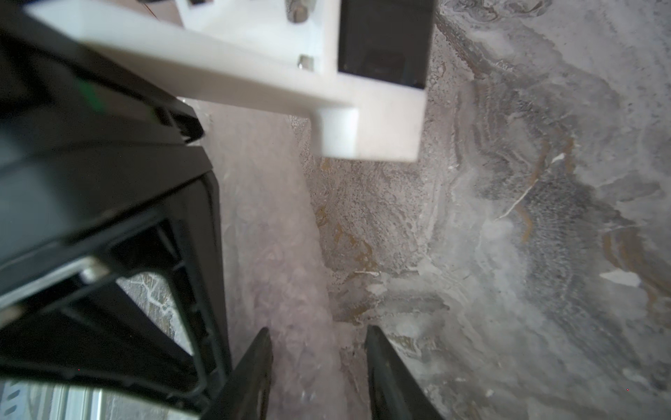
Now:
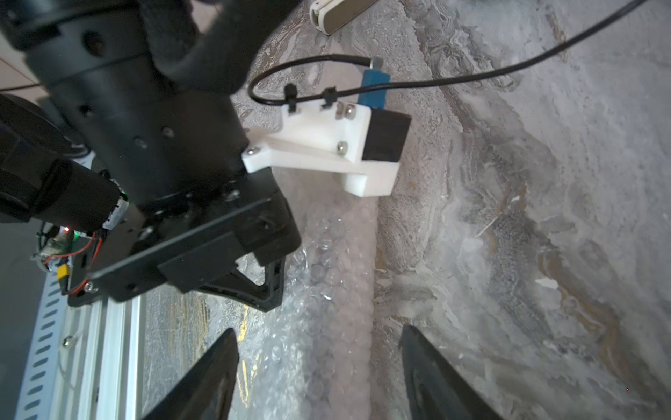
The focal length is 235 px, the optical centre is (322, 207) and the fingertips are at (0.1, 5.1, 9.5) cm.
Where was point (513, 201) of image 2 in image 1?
[555, 162]
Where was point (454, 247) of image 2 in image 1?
[471, 234]
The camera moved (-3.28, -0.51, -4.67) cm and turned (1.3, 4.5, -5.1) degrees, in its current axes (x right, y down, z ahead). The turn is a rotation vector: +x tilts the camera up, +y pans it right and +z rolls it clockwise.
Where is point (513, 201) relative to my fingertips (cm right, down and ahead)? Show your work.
Same point in image 1: (555, 162)
Lens distortion: small, but non-square pixels can throw off triangulation
Depth ≈ 19.0 cm
Right of the camera = (x − centre x) × depth ÷ focal length = (513 − 322) × 19.0 ÷ 235 = 15.4 cm
Down from the camera = (y − centre y) × depth ÷ focal length = (201 − 207) × 19.0 ÷ 235 = -0.5 cm
Offset = (right, down, depth) − fingertips = (15.4, -0.5, 19.0) − (0.1, 5.1, 9.5) = (15.3, -5.6, 9.5) cm
Between the fingers? no
